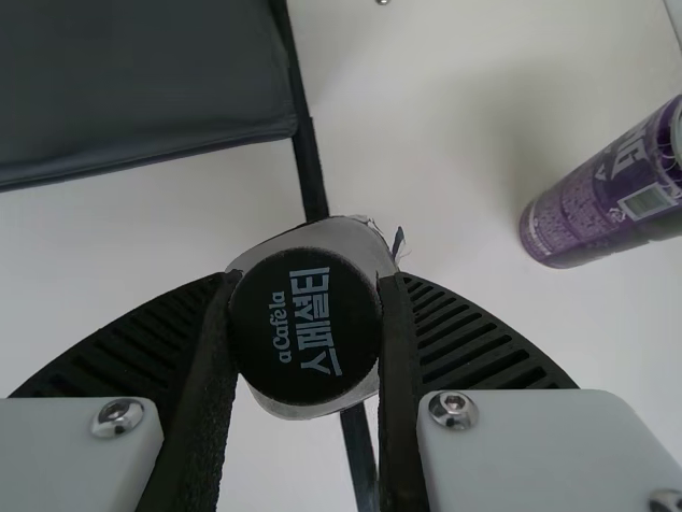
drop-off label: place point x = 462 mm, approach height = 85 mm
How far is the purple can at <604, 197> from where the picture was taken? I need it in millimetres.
209
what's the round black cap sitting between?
the two gripper fingers
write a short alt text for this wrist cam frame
A gripper holds a black-capped container above a white surface, with a purple can off to the right.
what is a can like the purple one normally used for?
It normally holds a drink.
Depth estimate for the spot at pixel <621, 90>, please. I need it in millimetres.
336
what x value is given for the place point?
462 mm
